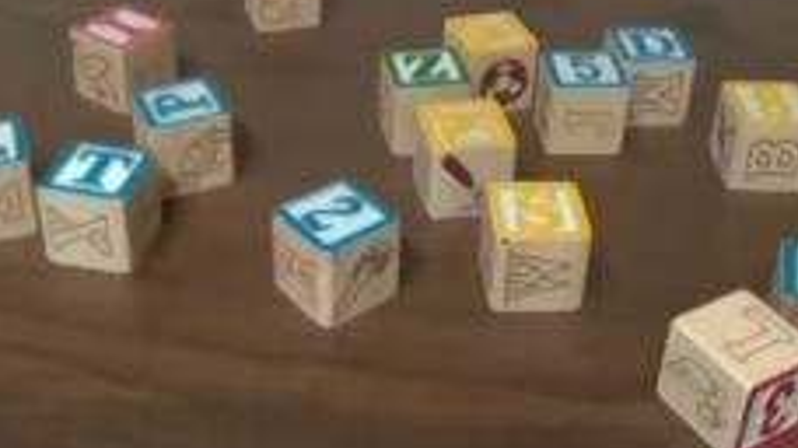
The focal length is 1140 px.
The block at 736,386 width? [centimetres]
4.3
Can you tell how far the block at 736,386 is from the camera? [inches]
11.6
